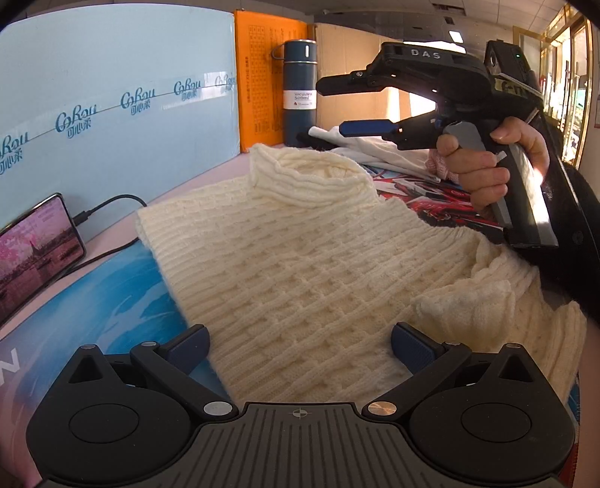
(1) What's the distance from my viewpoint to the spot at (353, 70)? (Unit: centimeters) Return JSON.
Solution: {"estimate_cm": 55.3}
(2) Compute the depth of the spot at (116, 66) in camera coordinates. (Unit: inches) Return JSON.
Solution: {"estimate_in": 8.3}
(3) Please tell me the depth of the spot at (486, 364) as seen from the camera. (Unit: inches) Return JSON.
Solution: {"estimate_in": 3.0}
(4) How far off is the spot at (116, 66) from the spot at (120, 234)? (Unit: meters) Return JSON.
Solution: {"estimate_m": 0.202}
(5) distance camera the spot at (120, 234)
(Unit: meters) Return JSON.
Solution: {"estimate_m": 0.266}
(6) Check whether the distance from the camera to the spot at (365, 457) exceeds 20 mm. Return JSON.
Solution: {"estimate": true}
